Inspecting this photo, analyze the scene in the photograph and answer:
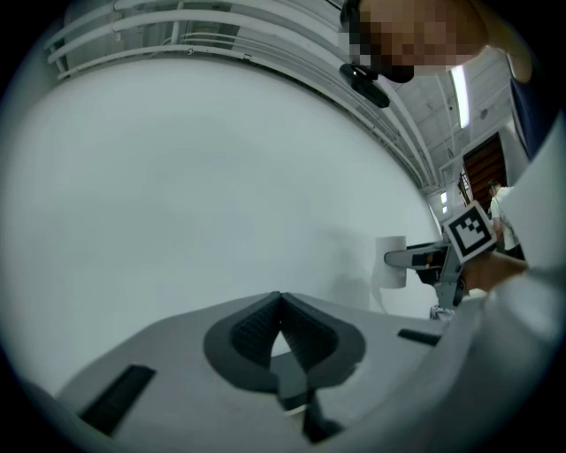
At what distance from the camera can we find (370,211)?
1.414ft

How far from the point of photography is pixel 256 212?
22.6 cm

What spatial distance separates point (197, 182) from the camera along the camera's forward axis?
19.3 cm

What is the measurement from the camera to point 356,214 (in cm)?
37.7

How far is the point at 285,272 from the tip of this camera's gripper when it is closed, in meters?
0.10

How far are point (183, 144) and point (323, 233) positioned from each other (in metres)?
0.34

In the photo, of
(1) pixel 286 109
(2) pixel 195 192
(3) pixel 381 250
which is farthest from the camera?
(1) pixel 286 109

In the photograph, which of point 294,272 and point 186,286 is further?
point 294,272

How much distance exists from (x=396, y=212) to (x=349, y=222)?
1.717 ft

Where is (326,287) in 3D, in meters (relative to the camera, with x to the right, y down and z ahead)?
(0.084, 0.117, 0.241)

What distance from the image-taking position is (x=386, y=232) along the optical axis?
0.45m

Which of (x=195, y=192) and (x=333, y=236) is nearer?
(x=195, y=192)

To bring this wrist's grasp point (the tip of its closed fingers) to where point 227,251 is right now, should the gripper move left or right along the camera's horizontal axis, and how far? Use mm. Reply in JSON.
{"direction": "left", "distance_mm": 89}

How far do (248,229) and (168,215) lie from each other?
124 mm

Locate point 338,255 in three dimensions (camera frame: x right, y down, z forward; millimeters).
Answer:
(122, 63, 282)

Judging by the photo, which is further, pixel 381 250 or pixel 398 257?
pixel 381 250

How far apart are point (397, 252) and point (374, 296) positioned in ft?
0.63

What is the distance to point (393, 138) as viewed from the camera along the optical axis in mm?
1255

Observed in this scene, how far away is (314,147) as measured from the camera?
1.338 feet

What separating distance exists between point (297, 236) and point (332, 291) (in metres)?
0.13

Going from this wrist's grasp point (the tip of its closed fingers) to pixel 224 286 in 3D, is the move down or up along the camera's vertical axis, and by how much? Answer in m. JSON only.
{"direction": "down", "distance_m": 0.028}

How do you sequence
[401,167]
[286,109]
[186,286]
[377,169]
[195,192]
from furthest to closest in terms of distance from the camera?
1. [401,167]
2. [377,169]
3. [286,109]
4. [195,192]
5. [186,286]

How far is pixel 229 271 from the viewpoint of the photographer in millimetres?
175

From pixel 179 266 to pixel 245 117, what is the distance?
1.326 feet

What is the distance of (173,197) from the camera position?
0.552 feet

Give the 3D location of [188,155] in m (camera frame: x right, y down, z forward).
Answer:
(-0.176, -0.134, 0.200)

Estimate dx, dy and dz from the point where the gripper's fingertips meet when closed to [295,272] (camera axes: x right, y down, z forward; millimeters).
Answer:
(13, 25, 111)
